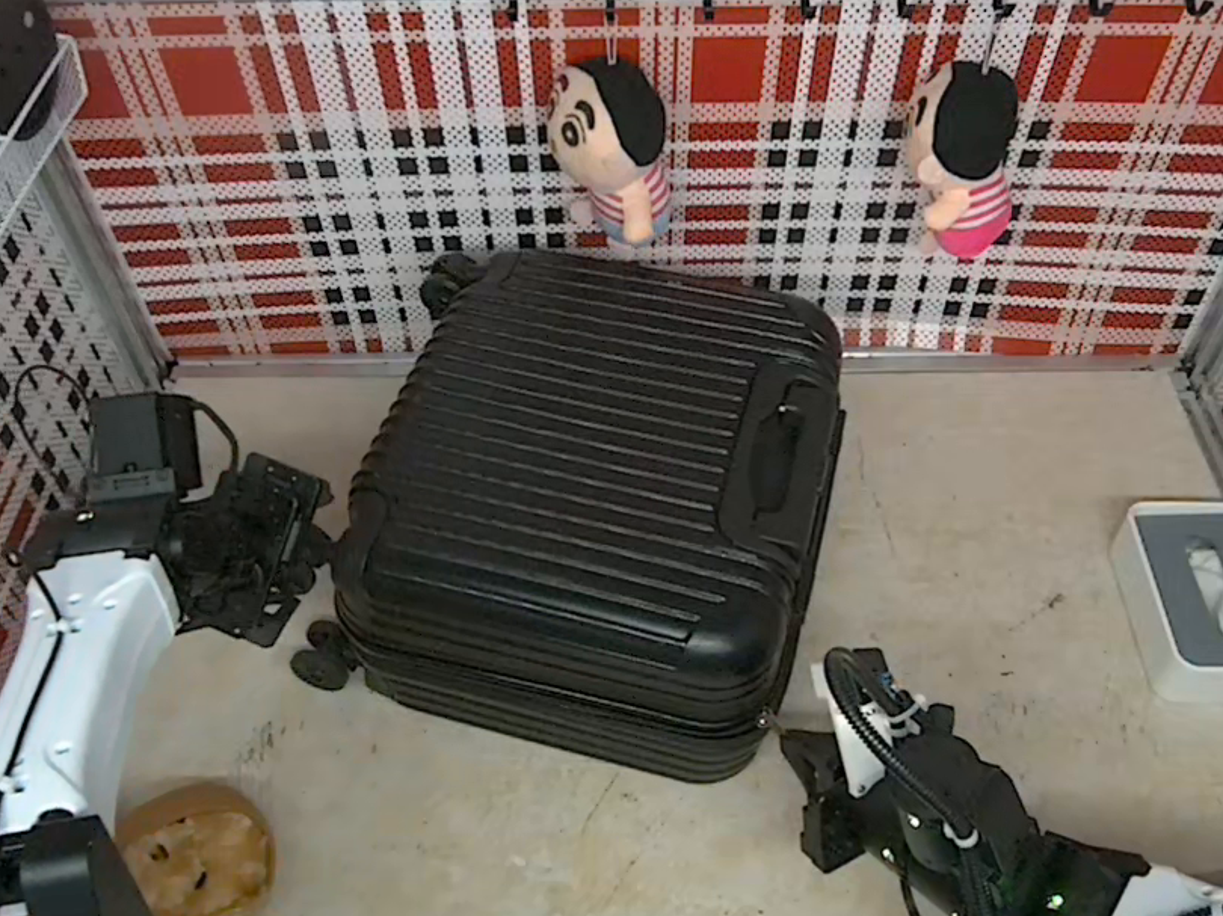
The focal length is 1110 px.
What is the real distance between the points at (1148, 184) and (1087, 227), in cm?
7.1
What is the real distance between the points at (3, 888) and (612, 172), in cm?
69.3
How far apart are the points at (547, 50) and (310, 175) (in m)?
0.277
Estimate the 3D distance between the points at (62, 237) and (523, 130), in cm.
46.6
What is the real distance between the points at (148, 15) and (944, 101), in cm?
69.5
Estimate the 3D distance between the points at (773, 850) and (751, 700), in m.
0.149
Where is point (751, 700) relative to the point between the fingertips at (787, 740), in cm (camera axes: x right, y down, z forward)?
-2.8, -3.2, -0.9
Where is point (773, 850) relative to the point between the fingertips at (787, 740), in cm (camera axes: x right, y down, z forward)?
-0.4, 10.2, 5.3
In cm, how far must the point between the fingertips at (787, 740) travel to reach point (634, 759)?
13.7
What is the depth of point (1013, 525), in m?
1.098
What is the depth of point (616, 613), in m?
0.791
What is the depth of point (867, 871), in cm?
87.7
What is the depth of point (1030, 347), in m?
1.274
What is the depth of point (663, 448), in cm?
89.1
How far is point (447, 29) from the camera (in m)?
0.980
